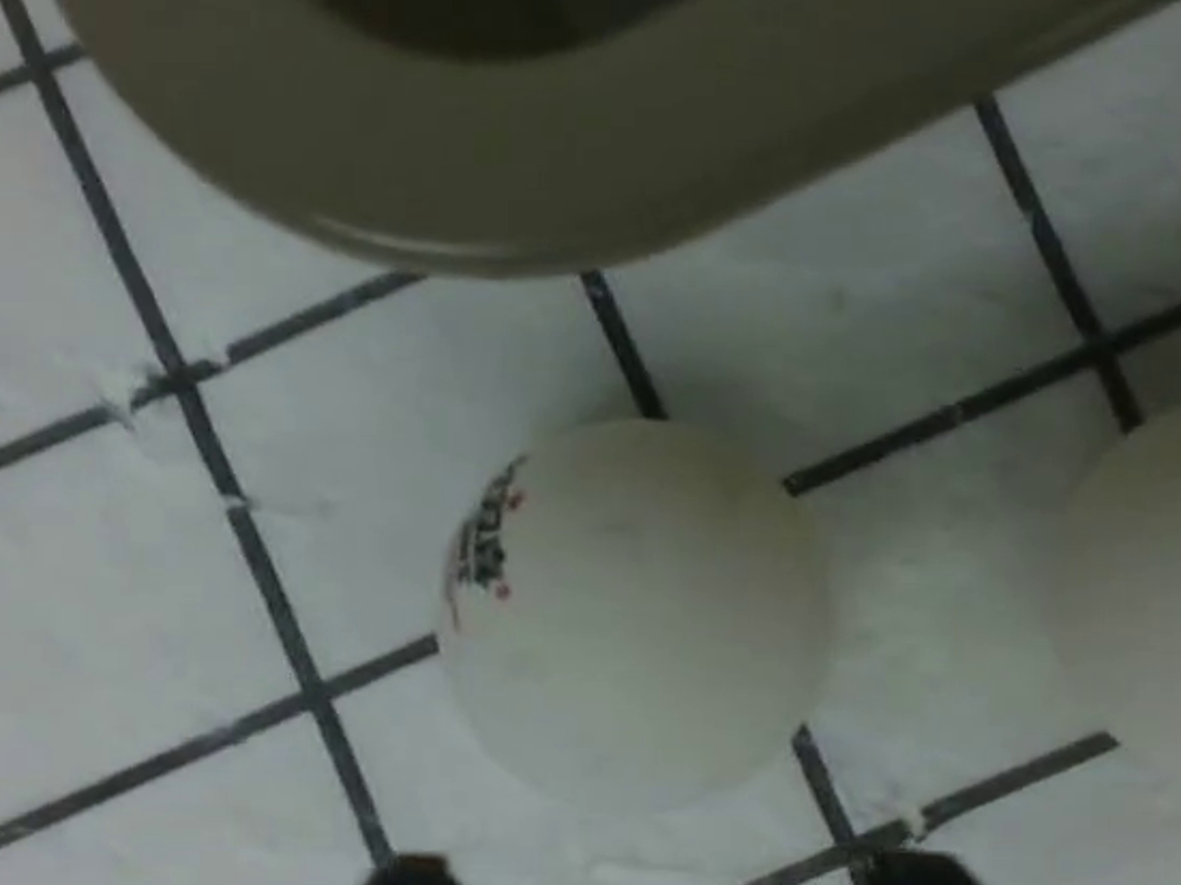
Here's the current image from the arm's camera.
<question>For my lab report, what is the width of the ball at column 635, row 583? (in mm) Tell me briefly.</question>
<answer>Edge to edge, the ball at column 635, row 583 spans 39 millimeters.</answer>
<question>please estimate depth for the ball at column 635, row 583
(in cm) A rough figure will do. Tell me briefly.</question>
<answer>The estimated depth of the ball at column 635, row 583 from the camera is 19 centimeters.</answer>
